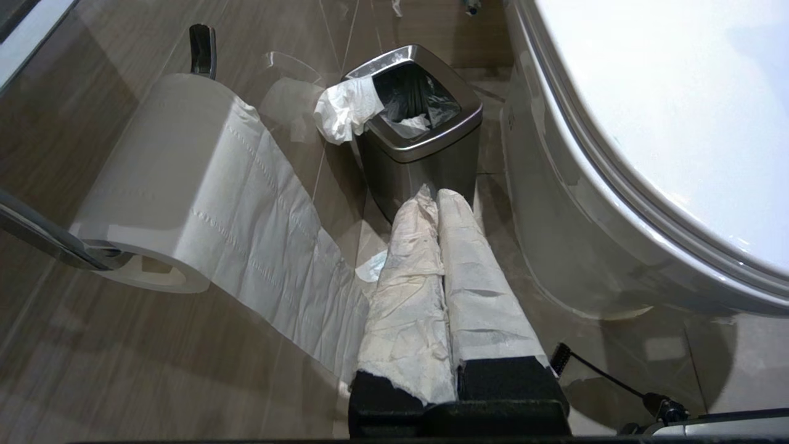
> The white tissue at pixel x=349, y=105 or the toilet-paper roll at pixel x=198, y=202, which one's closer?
the toilet-paper roll
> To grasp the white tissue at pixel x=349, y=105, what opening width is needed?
0.104 meters
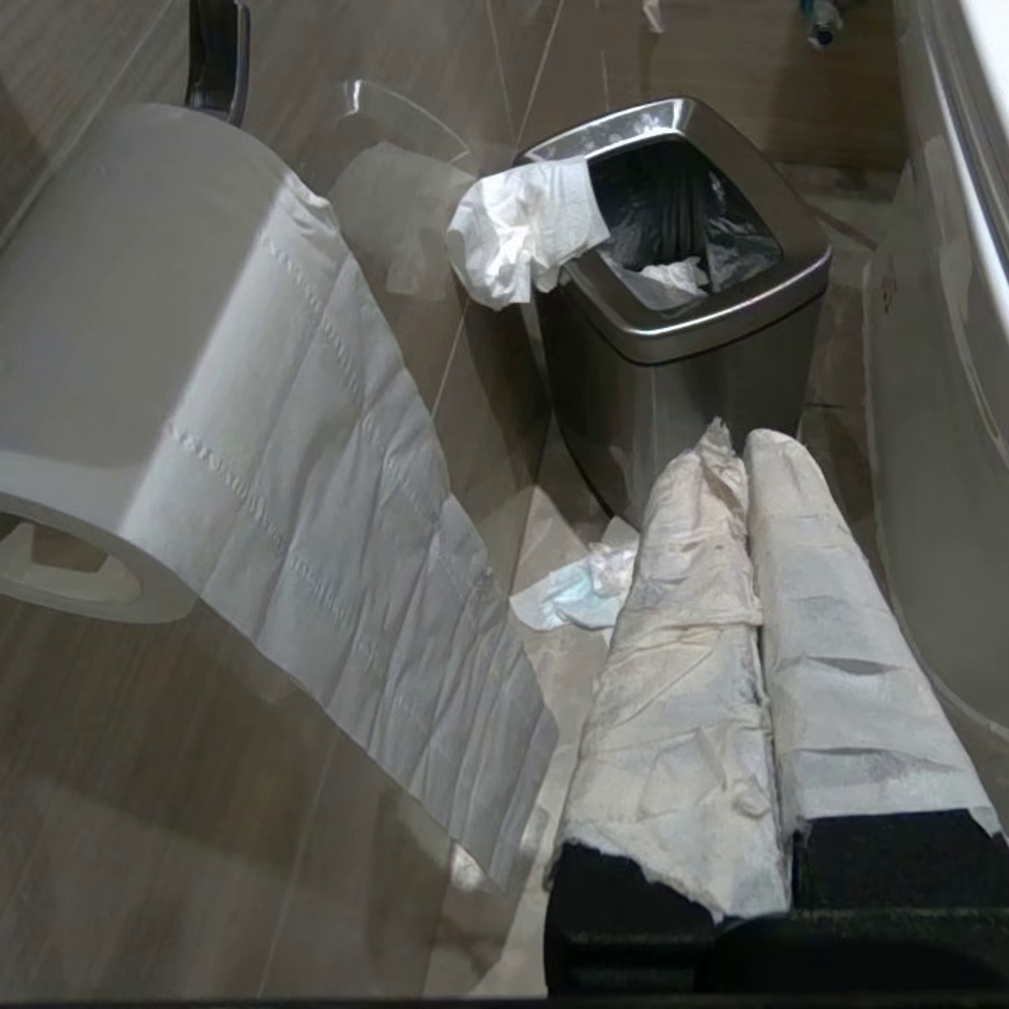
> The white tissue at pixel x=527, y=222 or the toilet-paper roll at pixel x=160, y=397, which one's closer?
the toilet-paper roll
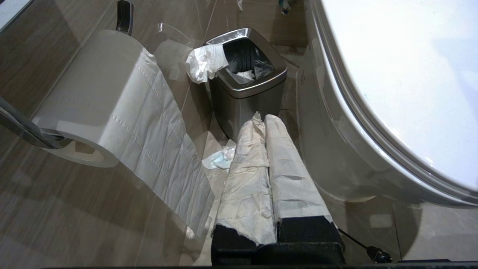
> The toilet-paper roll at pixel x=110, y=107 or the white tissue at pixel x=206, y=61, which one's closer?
the toilet-paper roll
